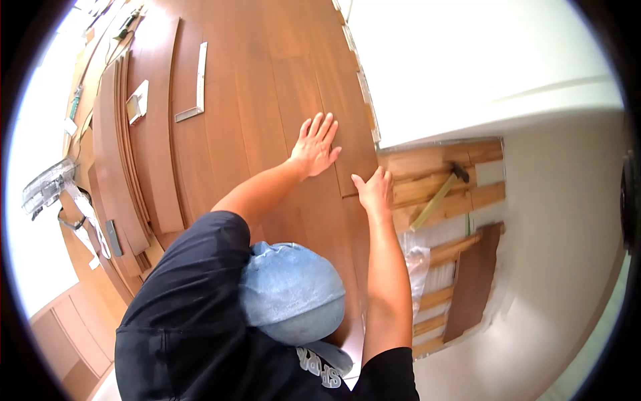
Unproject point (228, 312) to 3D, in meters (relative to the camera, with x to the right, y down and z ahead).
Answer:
(-0.094, 0.110, 0.170)

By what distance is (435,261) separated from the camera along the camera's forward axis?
68.7cm

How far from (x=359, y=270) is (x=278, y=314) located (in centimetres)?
48.2

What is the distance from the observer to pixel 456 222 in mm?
666

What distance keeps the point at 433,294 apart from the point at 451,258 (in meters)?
0.172

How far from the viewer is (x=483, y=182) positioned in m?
0.636

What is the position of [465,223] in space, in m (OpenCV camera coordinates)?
(0.562, 0.081, 0.675)

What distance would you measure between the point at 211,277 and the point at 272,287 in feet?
0.240

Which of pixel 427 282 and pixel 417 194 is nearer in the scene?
pixel 417 194

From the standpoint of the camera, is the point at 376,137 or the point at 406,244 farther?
the point at 406,244

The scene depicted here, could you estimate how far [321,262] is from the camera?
26.6 centimetres

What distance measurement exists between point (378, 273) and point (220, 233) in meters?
0.311

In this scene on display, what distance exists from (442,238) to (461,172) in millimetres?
255

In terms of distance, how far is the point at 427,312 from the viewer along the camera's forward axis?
0.730m

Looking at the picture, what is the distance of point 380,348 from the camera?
0.280 m

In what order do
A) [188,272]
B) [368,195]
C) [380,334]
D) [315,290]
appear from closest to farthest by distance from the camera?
[188,272] → [315,290] → [380,334] → [368,195]

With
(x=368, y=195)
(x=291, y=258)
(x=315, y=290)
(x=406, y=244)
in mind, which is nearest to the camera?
(x=315, y=290)

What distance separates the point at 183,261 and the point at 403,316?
362mm

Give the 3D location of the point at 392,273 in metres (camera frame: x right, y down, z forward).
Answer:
(0.142, 0.143, 0.390)

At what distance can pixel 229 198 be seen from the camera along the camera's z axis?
0.328 m

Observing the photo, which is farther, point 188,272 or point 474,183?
point 474,183

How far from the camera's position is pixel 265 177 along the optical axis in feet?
1.286

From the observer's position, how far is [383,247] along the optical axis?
0.430m
